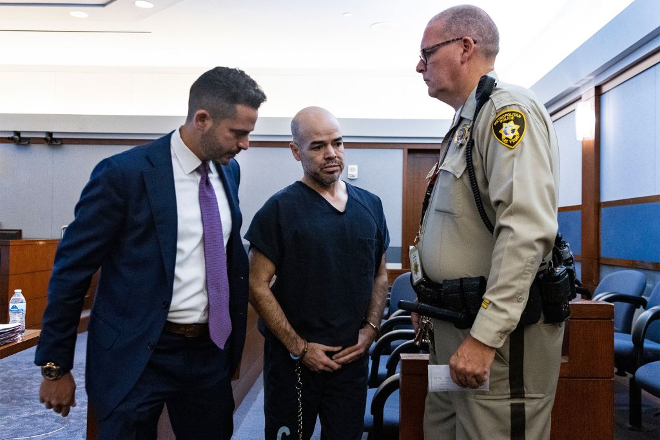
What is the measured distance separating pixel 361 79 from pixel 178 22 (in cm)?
246

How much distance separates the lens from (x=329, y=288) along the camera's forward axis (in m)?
1.77

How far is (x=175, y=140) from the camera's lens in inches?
60.5

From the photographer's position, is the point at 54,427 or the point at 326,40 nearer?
the point at 54,427

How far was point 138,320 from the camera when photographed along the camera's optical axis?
1378mm

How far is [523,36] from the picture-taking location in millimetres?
5945

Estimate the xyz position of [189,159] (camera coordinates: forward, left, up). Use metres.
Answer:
(1.52, 0.40, 0.17)

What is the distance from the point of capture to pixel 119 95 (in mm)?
7246

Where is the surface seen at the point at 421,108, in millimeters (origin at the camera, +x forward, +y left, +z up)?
(7109, -1221, 1488)

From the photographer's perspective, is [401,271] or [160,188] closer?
[160,188]

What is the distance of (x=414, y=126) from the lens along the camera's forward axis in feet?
22.5

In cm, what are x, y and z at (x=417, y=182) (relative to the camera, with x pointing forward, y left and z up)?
(716, -119, 51)

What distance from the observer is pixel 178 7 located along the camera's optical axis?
5441 mm

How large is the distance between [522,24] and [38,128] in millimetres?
6107

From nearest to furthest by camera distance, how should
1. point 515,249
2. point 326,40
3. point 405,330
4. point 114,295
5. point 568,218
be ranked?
1. point 515,249
2. point 114,295
3. point 405,330
4. point 568,218
5. point 326,40

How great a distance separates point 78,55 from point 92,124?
3.23ft

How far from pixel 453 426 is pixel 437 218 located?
1.77 feet

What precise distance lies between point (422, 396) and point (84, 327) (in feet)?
17.6

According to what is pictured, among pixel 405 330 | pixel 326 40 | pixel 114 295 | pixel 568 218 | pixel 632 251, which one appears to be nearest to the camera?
pixel 114 295

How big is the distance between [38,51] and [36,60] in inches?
12.8

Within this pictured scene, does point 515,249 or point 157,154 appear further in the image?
point 157,154

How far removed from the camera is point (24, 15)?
559cm

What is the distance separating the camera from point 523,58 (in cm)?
633
